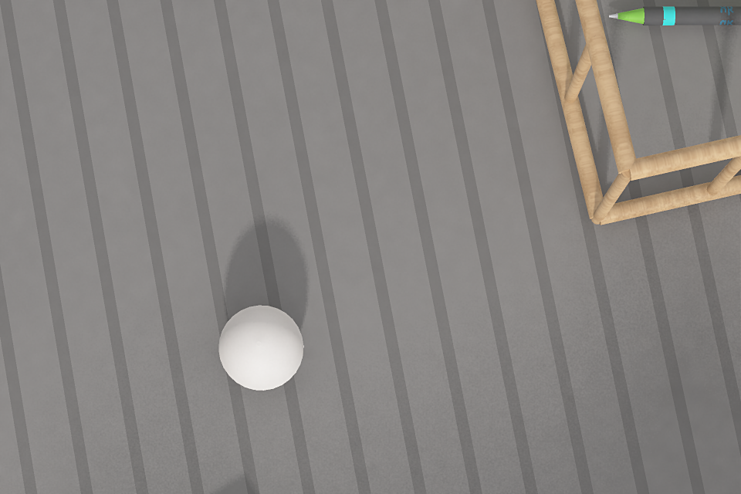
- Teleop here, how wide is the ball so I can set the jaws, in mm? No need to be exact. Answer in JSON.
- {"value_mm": 34}
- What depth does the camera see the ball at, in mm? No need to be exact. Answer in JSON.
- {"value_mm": 811}
